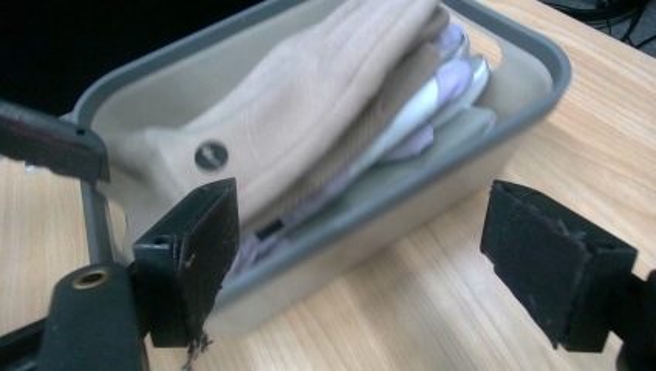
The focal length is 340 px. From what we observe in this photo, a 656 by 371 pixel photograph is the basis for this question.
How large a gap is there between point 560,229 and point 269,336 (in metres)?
0.189

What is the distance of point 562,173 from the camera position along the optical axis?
24.2 cm

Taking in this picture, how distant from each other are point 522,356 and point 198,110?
28.8 cm

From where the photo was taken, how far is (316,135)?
0.155m

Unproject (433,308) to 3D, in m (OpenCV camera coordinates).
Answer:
(0.066, 0.076, 0.207)

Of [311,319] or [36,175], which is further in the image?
[36,175]

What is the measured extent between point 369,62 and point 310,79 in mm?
30

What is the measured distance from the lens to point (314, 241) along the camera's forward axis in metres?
0.148

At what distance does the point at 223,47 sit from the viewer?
26.2 centimetres

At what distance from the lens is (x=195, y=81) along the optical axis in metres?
0.268

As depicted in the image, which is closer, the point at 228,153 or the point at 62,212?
the point at 228,153

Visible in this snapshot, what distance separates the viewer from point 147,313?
66 mm

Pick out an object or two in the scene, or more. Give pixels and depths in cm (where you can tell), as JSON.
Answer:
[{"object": "tray wall", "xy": [403, 209]}, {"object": "cloth", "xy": [310, 93], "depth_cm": 16.2}]

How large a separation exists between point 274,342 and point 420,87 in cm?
17.8

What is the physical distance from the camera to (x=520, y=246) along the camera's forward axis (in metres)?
0.080

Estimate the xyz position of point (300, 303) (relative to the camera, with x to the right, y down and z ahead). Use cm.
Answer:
(-1.7, 7.8, 22.1)

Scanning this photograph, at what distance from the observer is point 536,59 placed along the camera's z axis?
0.196 metres

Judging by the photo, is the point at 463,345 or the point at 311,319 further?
the point at 311,319
